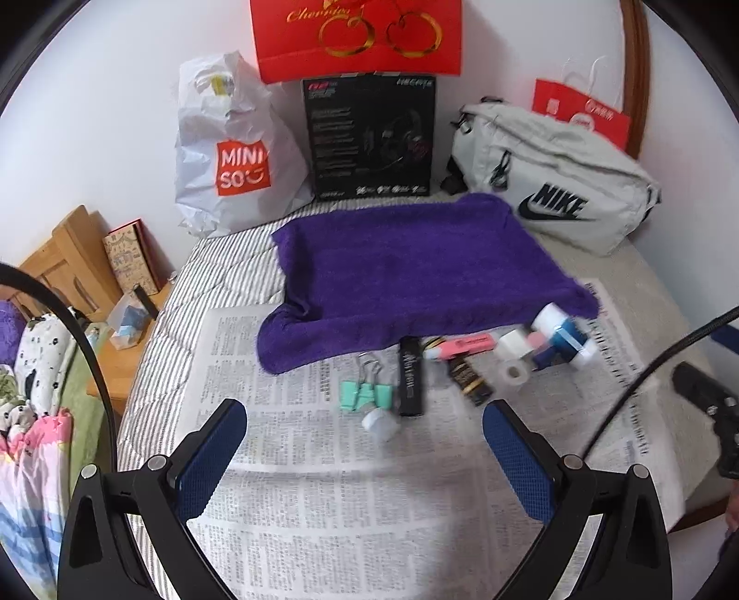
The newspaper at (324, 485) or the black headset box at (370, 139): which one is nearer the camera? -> the newspaper
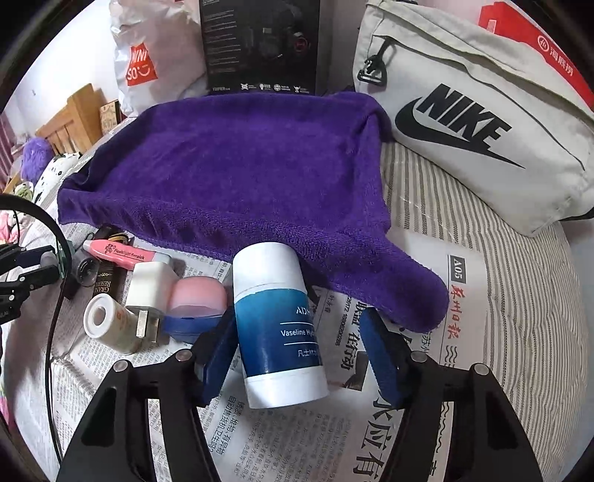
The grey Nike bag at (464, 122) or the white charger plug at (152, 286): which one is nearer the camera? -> the white charger plug
